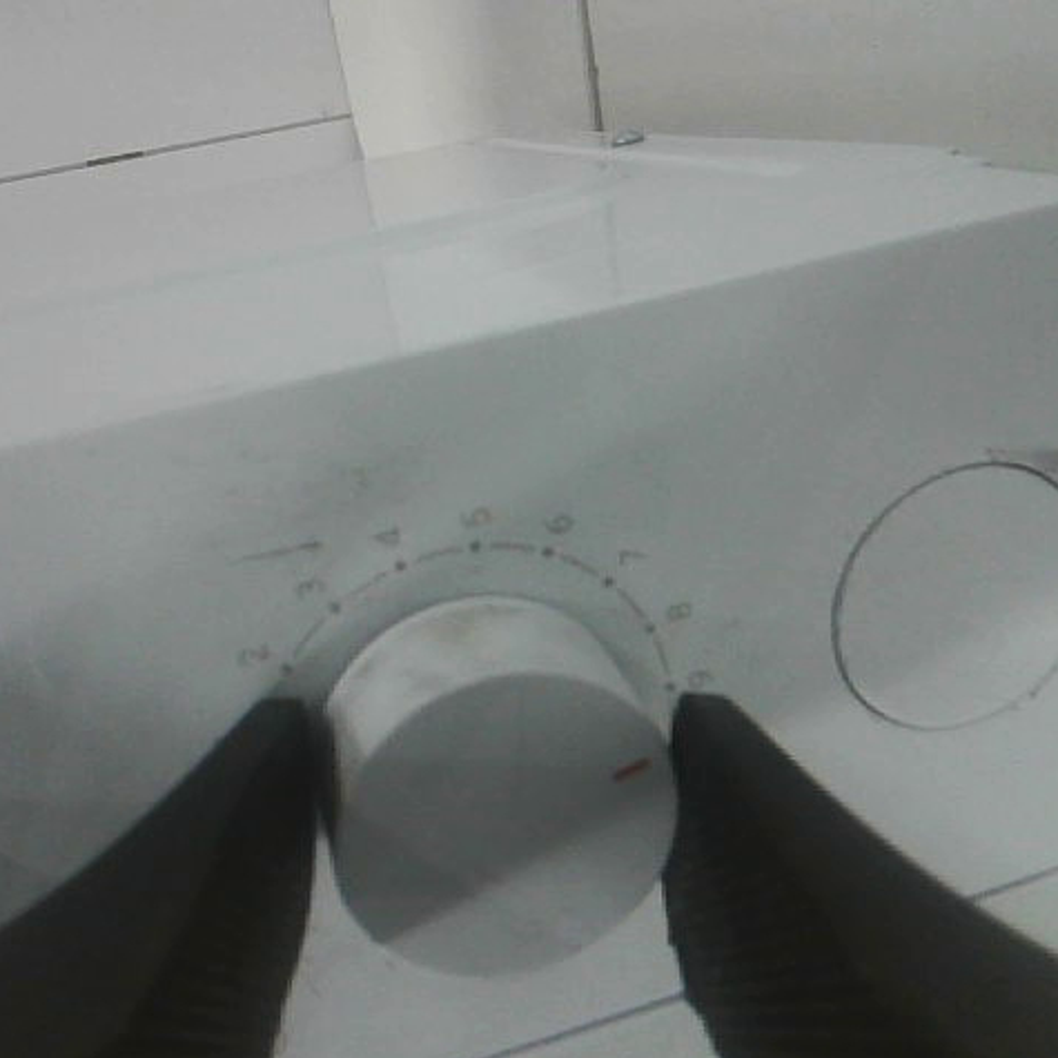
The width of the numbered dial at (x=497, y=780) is 0.034 meters.
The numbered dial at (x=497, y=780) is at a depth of 0.109 meters.
